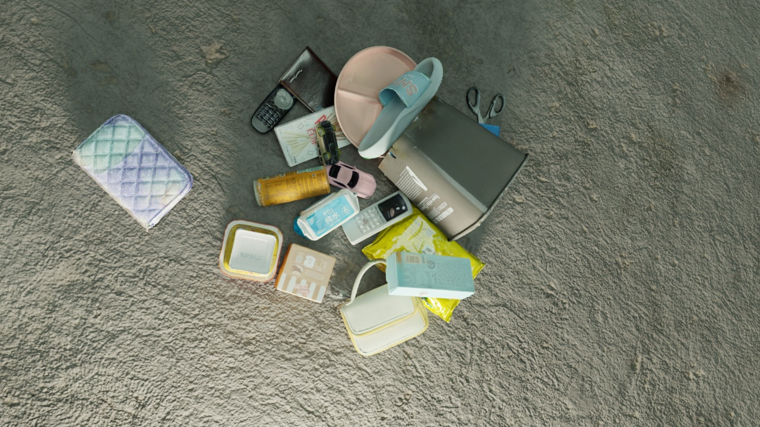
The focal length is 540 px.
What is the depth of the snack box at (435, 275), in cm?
108.0
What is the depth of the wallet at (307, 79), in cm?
112.7
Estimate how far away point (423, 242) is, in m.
1.131
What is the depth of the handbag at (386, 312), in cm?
110.5
